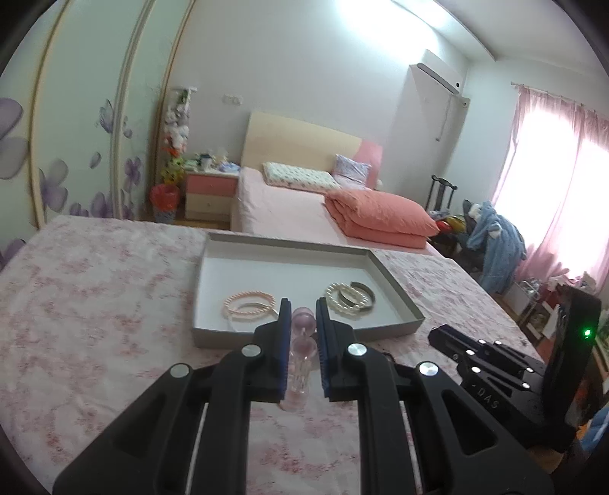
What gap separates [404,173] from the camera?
268.0 centimetres

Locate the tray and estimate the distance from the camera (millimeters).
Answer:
[292, 270], 404 millimeters

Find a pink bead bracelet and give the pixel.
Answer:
(250,294)

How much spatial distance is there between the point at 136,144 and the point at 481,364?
80.48 inches

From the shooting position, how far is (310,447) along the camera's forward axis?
159 millimetres

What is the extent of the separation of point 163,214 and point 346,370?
6.771 ft

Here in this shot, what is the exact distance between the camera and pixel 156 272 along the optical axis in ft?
0.988

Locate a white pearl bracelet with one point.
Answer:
(343, 297)

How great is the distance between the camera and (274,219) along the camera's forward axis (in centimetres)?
131.5

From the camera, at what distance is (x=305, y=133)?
208.6 cm

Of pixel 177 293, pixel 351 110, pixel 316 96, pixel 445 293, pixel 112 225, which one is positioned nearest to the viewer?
pixel 177 293

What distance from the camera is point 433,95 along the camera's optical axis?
2.192 m

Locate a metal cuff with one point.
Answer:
(365, 295)

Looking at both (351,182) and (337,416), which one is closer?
(337,416)

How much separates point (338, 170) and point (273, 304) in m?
2.164

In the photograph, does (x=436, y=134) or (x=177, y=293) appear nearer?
(x=177, y=293)

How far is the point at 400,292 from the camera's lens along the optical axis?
1.246 feet

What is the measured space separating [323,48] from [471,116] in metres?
2.142

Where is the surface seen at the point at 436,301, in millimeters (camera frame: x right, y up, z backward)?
(284, -113, -432)

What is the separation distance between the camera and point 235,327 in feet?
0.864

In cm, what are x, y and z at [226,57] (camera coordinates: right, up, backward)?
(-70.8, 175.2, -152.7)
